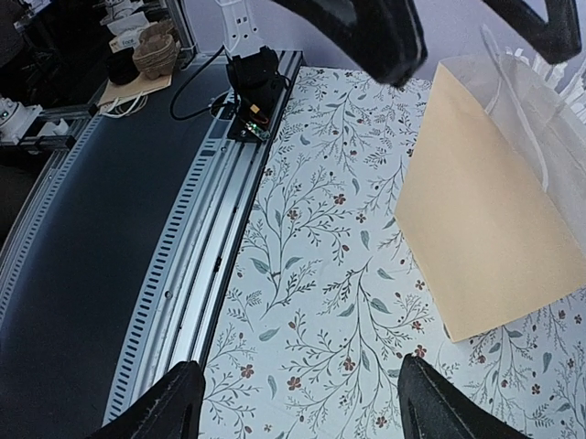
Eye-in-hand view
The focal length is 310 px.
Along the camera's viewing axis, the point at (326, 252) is 44.2 cm out.
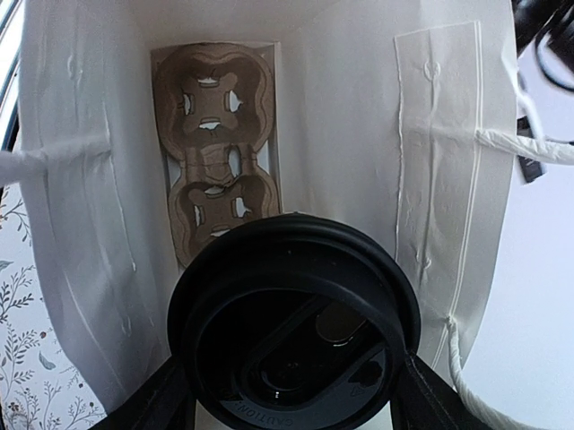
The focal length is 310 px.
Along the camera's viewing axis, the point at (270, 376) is 8.8 cm out.
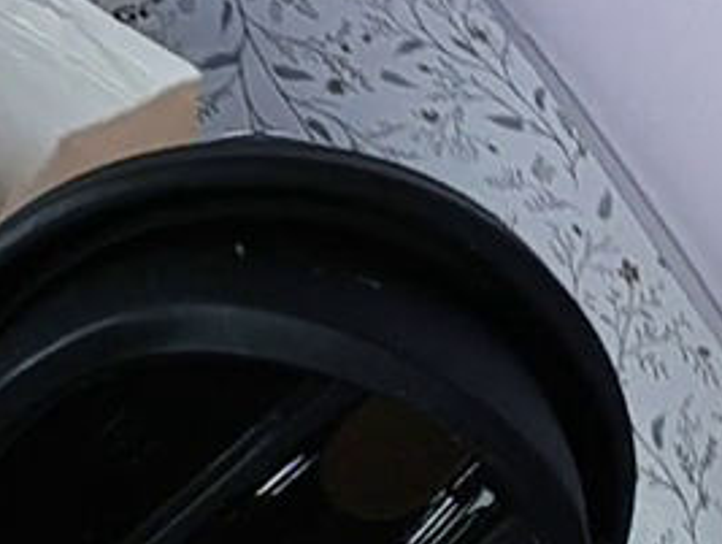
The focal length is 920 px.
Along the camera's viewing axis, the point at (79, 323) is 8.1 cm out.
